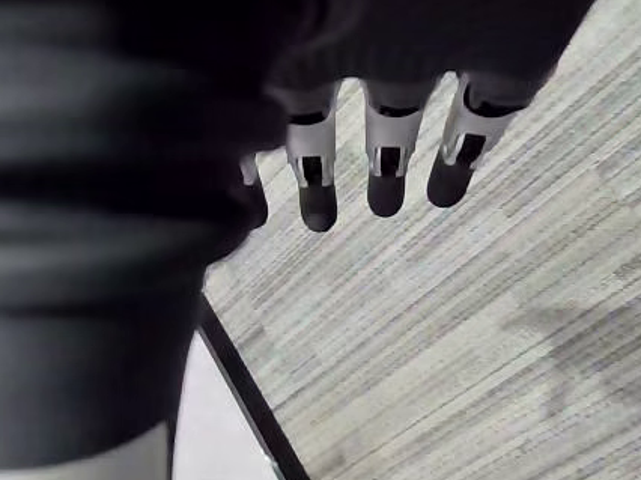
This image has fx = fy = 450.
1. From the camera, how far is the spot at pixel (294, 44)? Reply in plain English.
In camera coordinates, the spot at pixel (294, 44) has a depth of 56 mm.
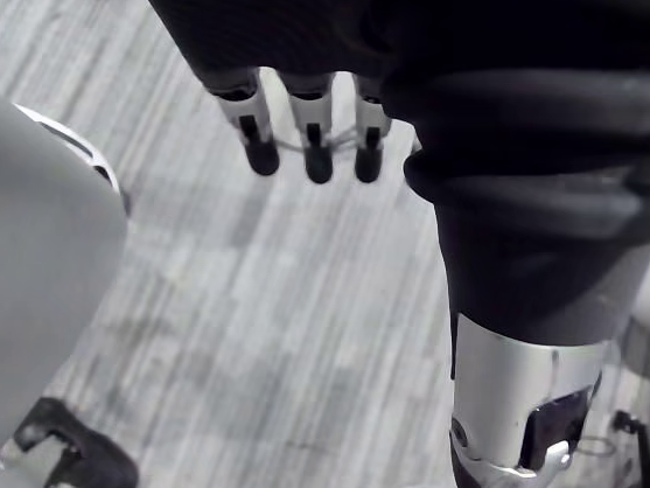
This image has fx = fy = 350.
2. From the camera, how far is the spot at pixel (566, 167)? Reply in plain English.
In camera coordinates, the spot at pixel (566, 167) has a depth of 47 mm.
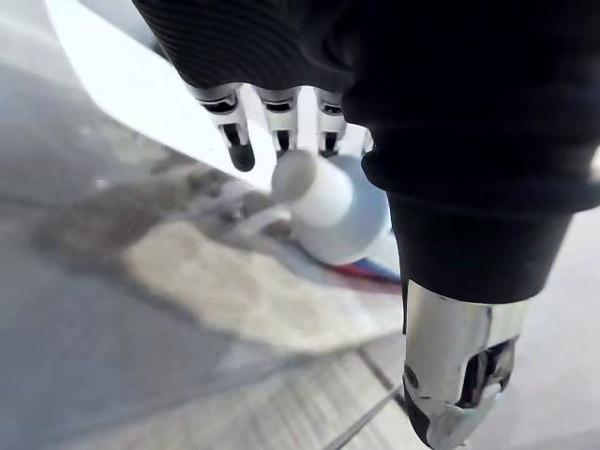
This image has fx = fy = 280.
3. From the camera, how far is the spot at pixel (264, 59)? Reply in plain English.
In camera coordinates, the spot at pixel (264, 59) has a depth of 70 mm.
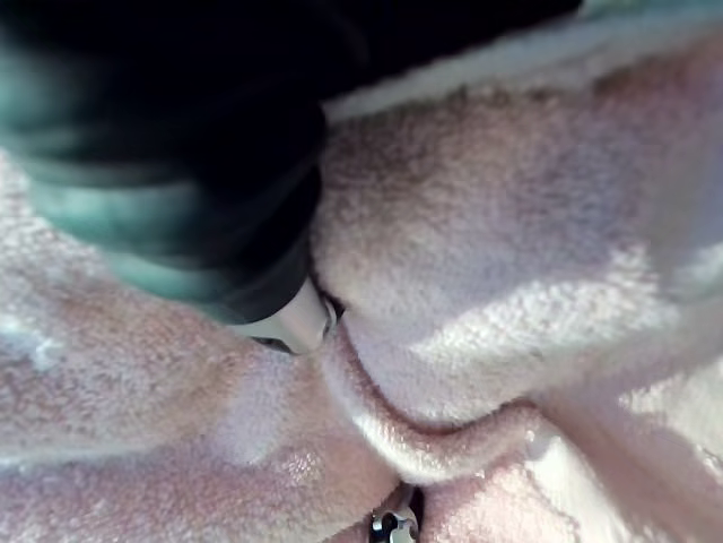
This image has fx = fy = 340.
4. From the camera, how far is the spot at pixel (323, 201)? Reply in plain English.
In camera coordinates, the spot at pixel (323, 201) has a depth of 76 mm.
